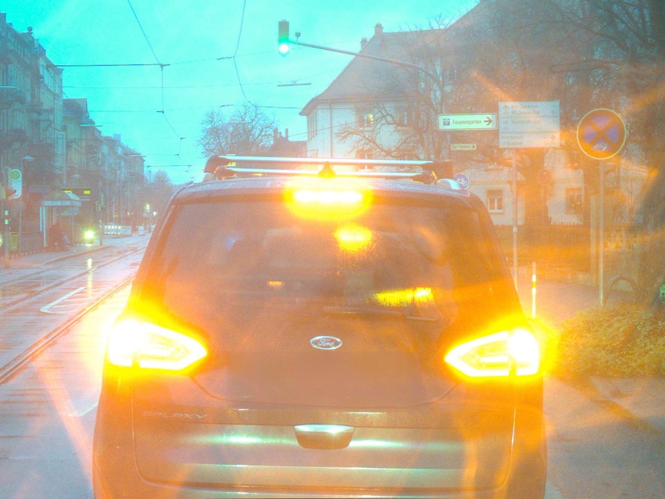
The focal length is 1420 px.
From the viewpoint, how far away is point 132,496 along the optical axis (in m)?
5.19

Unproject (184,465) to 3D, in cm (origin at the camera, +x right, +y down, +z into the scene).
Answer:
(-54, 79, 522)

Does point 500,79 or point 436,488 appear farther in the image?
point 500,79

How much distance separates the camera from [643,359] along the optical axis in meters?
14.4

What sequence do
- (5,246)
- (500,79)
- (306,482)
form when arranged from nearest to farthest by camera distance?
1. (306,482)
2. (5,246)
3. (500,79)

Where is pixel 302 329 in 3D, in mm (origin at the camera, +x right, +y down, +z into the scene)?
(-111, 294, 5222)

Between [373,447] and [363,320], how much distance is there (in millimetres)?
455

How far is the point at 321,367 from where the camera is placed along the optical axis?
5.18m

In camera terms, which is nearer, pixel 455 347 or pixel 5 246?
pixel 455 347

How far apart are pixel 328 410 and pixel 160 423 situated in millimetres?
630

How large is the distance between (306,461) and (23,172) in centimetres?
4411

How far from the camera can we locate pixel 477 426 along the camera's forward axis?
16.9 feet

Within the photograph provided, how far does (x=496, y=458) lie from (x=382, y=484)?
443 millimetres

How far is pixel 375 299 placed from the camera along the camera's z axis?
5221 mm

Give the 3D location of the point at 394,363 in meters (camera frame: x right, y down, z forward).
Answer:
(0.23, 0.41, 5.16)

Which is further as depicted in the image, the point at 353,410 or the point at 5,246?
the point at 5,246

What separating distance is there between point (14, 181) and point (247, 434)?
43779mm

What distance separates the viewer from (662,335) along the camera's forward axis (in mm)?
14722

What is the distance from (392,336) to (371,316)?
4.6 inches

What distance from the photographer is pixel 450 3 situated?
35.0 metres

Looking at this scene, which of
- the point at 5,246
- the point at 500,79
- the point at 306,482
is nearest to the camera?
the point at 306,482

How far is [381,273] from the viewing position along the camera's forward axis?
5207 mm

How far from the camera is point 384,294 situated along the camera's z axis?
5.18 meters
